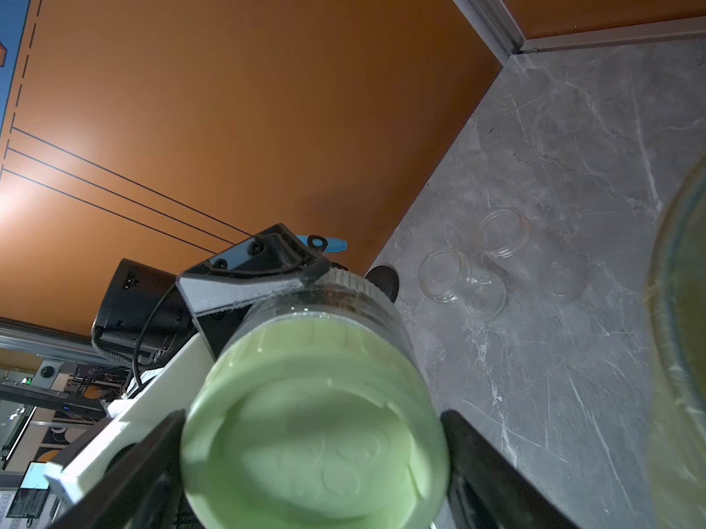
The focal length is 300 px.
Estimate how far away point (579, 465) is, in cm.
34.2
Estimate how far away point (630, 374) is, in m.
0.33
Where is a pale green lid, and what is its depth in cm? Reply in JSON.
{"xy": [315, 441], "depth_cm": 8.8}
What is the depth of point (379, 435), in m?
0.09
